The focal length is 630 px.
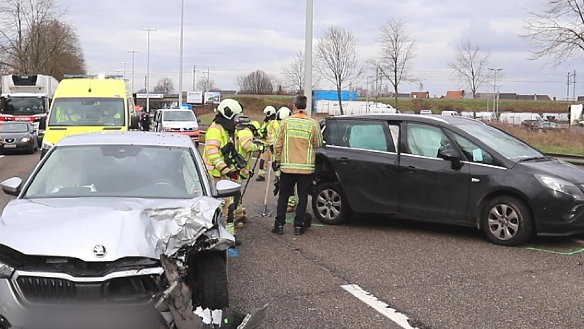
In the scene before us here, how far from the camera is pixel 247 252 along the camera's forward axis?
7.39 m

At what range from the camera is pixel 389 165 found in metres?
8.73

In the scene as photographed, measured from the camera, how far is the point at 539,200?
7547mm

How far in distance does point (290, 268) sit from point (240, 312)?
1.64 metres

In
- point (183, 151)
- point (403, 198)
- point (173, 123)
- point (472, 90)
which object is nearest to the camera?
point (183, 151)

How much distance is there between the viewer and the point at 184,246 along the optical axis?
4.13 metres

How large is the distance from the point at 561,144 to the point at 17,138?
80.0 feet

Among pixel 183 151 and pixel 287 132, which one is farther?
pixel 287 132

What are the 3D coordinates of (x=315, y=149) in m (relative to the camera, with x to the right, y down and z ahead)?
(0.34, -0.22, 9.38)

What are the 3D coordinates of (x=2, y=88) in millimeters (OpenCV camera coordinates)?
(-12195, -3213, 26325)

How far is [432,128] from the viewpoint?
28.4 feet

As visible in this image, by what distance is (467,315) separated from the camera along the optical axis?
5255 mm

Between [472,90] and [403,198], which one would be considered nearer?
[403,198]

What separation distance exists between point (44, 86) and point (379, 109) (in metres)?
41.5

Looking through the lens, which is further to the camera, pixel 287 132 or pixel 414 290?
pixel 287 132

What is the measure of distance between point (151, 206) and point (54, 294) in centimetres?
111

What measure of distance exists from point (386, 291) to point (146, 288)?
9.18ft

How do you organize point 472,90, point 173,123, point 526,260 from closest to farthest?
point 526,260 → point 173,123 → point 472,90

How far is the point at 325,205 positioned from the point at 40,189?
4920 millimetres

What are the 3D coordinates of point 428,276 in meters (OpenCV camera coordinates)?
(1.38, 1.13, 6.44)

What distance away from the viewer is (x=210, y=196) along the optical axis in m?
5.21

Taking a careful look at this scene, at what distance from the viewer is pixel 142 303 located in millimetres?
3704

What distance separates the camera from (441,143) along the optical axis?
849 centimetres
